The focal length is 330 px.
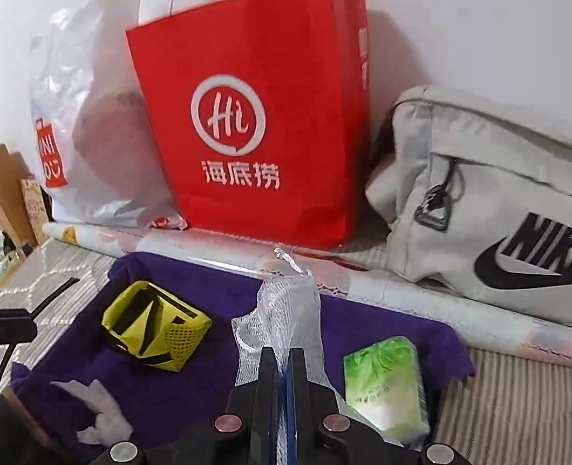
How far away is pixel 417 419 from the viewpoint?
17.0 cm

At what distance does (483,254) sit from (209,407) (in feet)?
0.848

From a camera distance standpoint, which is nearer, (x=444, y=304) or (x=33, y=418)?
(x=33, y=418)

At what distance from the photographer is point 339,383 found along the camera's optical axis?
0.781 feet

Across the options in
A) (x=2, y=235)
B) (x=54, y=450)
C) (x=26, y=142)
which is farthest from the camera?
(x=2, y=235)

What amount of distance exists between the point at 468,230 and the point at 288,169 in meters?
0.176

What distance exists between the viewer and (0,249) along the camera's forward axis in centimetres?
90.7

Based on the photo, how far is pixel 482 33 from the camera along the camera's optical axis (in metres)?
0.263

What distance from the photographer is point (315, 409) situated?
0.084 meters

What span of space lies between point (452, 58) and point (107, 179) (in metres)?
0.432

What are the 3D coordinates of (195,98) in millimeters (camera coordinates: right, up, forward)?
(-91, 138, 311)

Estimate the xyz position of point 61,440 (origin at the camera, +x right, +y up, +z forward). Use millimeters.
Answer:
(-173, -152, 172)

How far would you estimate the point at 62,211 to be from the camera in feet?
1.438

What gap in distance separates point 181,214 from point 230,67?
22.5cm

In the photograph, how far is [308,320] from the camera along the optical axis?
5.13 inches

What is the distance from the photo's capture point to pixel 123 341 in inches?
10.76

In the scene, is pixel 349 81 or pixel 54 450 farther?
pixel 349 81
